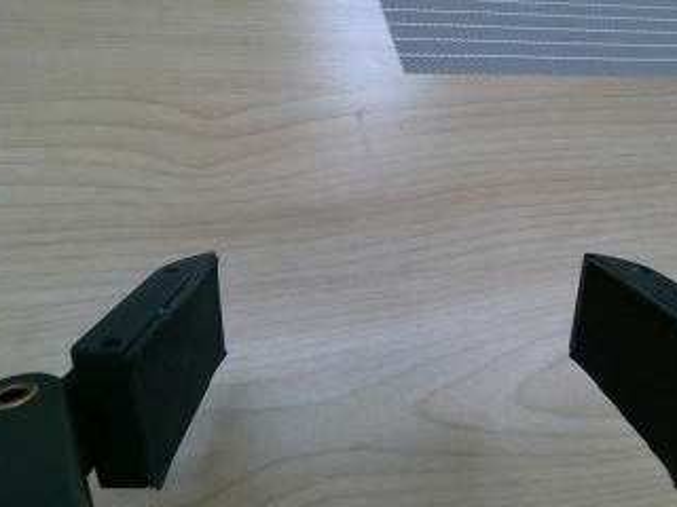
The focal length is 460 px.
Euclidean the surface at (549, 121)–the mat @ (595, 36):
84 millimetres
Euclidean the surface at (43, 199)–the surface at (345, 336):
107 millimetres
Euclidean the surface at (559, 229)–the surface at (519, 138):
46 millimetres
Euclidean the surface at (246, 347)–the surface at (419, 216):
73 millimetres
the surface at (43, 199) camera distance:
151 millimetres
